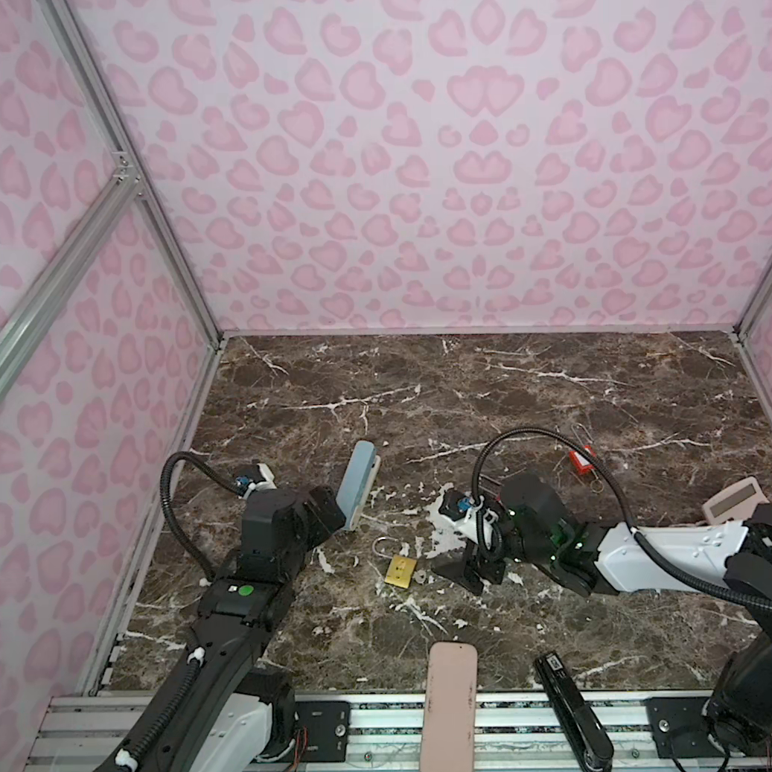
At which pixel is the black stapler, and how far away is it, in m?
(592, 746), 0.690 m
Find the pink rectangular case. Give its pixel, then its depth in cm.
(449, 731), 72.4 cm
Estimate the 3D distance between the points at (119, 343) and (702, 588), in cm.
94.6
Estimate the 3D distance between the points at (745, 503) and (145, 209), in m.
1.159
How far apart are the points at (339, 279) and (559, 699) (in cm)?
84.9
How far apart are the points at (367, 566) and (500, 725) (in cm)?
29.8
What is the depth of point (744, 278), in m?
1.163
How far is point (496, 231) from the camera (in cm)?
108.0
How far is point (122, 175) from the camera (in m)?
0.919
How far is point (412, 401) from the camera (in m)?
1.107
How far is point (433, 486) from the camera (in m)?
0.991
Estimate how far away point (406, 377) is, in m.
1.155
